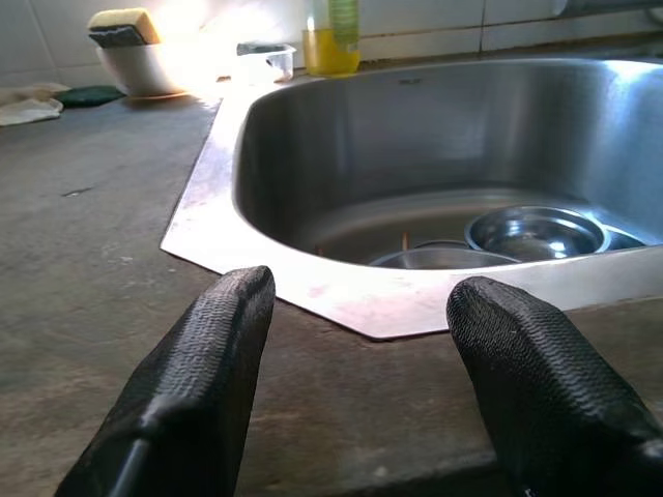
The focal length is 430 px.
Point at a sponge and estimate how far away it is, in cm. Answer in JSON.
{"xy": [125, 26], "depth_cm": 42.1}
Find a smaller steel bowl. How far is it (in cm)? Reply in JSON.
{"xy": [525, 233], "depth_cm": 51.2}
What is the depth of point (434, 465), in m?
0.086
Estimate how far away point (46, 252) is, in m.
0.182
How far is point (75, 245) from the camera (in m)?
0.186
